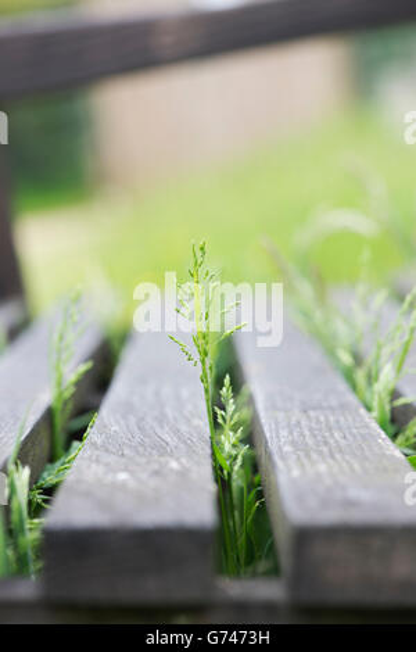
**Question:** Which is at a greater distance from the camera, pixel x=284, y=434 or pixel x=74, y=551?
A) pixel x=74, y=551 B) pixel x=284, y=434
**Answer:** B

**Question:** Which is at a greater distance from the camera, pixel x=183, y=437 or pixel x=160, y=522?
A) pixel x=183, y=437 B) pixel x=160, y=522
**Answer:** A

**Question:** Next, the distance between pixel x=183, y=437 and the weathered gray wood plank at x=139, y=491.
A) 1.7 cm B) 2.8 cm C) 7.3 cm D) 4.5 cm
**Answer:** C

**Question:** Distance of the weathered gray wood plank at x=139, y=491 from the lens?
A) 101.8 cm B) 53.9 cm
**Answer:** B

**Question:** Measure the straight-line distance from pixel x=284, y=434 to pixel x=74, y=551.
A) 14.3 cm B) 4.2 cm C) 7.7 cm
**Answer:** A

